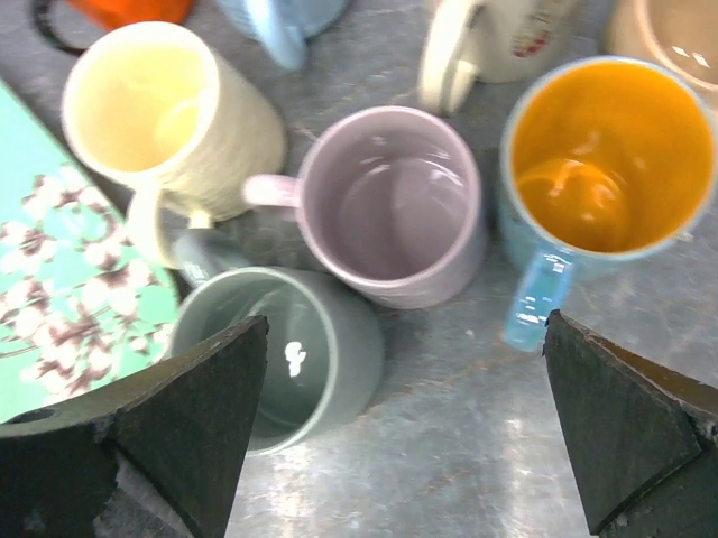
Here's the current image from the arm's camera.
- From the camera's view, would pushing the grey mug near (344, 330) on its left side make it slide toward the cream mug near (173, 128)?
A. no
B. yes
- A
- Suppose the frame gets spun around a half turn. Would the grey mug near (344, 330) then be to the left or right of the cream mug near (173, 128)?
A. right
B. left
- B
